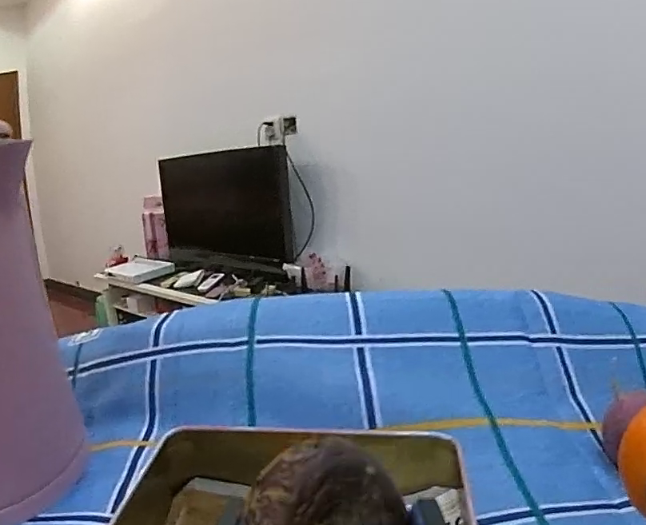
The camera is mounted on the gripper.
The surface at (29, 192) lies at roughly 3.73 m from the camera.
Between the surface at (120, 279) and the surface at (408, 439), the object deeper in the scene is the surface at (120, 279).
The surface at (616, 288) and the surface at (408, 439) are 1.25 m apart.
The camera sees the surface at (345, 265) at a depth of 1.72 m.
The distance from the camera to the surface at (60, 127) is 3.20 m.
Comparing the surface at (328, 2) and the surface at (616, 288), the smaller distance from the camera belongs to the surface at (616, 288).
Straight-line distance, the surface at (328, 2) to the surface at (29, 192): 3.30 m.
